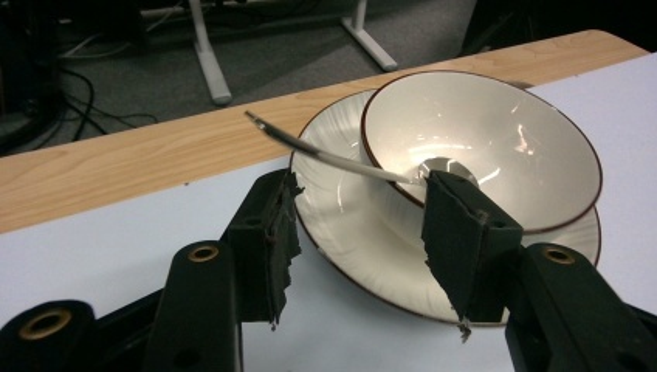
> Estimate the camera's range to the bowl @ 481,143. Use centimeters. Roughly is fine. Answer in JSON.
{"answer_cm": 20}
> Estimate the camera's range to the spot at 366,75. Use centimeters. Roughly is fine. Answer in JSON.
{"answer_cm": 147}
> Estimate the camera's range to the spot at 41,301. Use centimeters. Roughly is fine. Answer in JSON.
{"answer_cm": 17}
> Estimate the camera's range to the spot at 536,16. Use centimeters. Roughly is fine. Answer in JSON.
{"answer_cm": 120}
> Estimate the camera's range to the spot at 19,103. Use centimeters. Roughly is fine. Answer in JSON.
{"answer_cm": 115}
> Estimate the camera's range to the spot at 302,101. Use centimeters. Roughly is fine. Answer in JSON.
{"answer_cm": 32}
